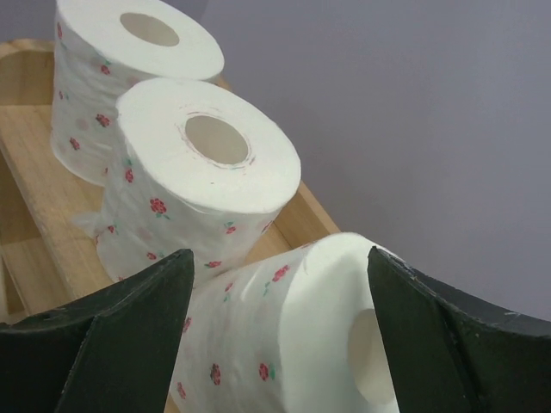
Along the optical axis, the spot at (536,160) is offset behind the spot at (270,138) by 8.3 cm.
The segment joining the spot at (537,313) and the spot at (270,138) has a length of 31.6 cm.
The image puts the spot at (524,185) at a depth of 31.1 cm.
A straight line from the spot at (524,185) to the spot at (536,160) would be 2.4 cm long.
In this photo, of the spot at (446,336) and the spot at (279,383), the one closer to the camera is the spot at (446,336).
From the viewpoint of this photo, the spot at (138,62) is 20.3 cm away.
